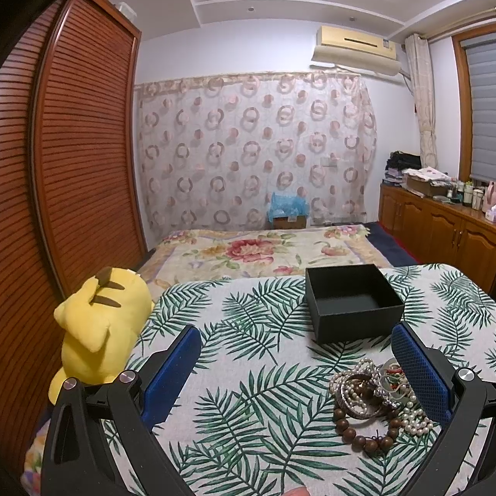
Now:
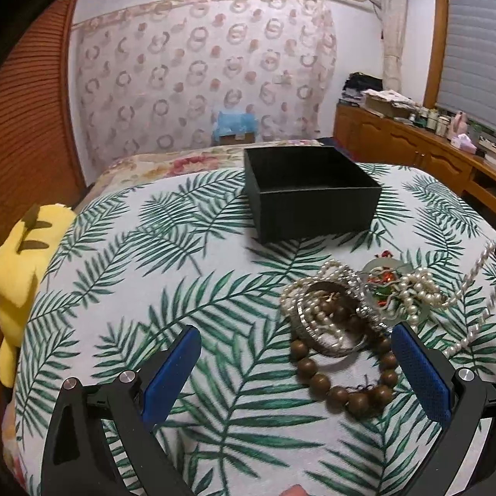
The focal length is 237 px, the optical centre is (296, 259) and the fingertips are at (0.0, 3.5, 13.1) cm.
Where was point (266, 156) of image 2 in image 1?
[323, 275]
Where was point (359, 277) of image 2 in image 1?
[380, 371]
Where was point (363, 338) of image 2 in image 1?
[379, 409]
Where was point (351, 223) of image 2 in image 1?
[381, 330]
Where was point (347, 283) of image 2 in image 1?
[371, 375]
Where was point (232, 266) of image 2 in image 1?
[298, 360]
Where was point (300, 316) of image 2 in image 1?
[341, 394]
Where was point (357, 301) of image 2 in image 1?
[376, 386]
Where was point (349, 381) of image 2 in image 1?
[367, 433]
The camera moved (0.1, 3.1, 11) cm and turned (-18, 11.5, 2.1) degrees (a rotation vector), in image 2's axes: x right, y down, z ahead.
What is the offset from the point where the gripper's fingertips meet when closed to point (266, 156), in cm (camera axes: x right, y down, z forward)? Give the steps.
In image 1: (323, 275)
Lens distortion: too large to triangulate
Estimated depth ~ 28.6 cm
Right of the camera ~ -3.9 cm
Down from the camera ~ -13.4 cm
Offset = (right, down, depth) - fingertips = (-3.9, -13.4, 28.6) - (0.0, 3.5, 13.1) = (-3.9, -16.9, 15.5) cm
Between the fingers? no
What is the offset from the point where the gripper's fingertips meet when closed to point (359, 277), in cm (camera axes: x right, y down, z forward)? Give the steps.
In image 1: (380, 371)
Lens distortion: too large to triangulate
Estimated depth ~ 19.7 cm
Right of the camera ~ 5.4 cm
Down from the camera ~ 1.6 cm
Offset = (right, down, depth) - fingertips = (5.4, 1.6, 19.7) - (0.0, 3.5, 13.1) = (5.4, -1.9, 6.6) cm
Between the fingers? no
